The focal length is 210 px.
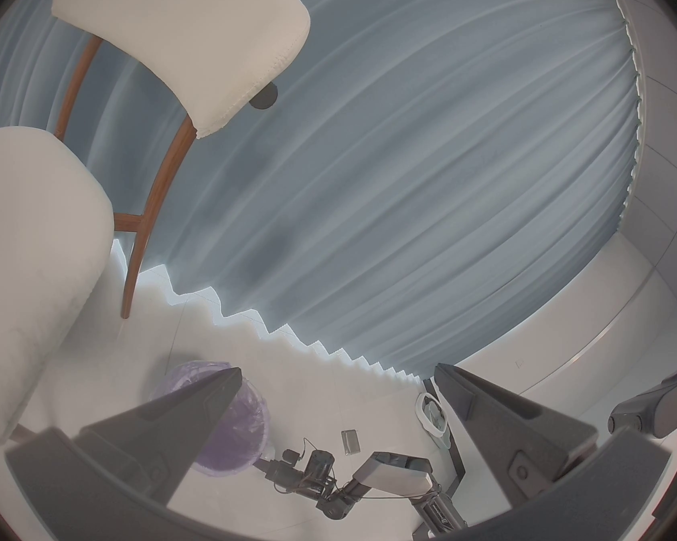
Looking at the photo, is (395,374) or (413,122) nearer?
(413,122)

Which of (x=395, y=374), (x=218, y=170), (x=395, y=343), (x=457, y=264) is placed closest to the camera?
(x=218, y=170)

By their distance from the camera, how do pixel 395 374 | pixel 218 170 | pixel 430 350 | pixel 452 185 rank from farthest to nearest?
1. pixel 395 374
2. pixel 430 350
3. pixel 452 185
4. pixel 218 170

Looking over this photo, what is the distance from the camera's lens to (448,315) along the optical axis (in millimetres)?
1108

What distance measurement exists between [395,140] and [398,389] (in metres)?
1.72

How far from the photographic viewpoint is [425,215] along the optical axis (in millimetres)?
613

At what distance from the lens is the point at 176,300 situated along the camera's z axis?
0.61m

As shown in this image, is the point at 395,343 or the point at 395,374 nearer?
the point at 395,343

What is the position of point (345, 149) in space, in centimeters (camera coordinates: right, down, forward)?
(2.0, -31.2, 48.9)

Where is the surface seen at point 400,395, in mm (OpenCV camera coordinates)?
(507, 1016, 1503)

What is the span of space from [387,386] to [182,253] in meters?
1.54

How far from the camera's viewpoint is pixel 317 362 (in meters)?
1.04

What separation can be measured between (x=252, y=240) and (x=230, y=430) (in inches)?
21.16

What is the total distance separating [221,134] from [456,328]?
150.3 cm

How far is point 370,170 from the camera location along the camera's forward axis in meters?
0.50

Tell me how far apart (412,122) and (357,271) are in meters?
0.48

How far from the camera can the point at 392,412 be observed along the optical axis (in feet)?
4.16

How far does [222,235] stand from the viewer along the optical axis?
500 millimetres

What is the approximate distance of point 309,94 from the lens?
1.198ft

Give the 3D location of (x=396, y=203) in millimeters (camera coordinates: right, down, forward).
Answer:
(187, -216, 639)

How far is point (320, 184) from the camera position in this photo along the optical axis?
0.55m

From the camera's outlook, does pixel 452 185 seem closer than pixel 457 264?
Yes

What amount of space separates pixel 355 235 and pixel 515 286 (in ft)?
3.70
